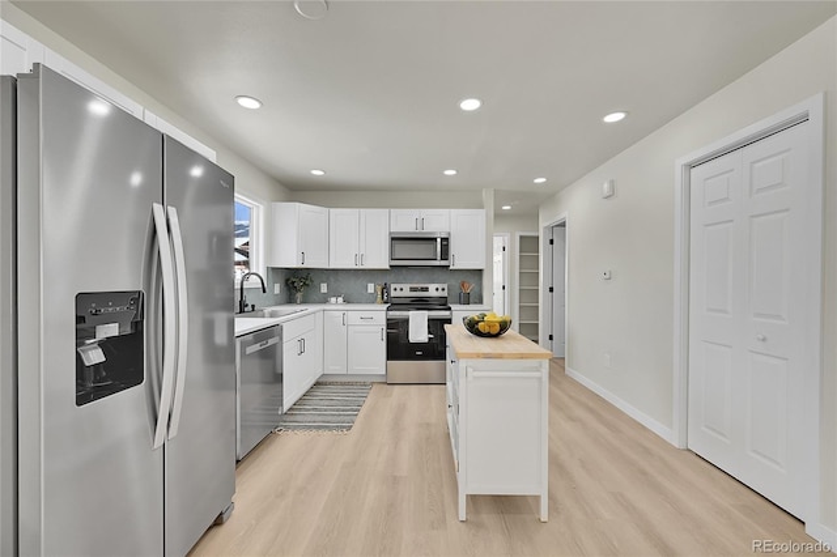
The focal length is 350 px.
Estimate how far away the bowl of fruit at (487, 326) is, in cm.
217.4
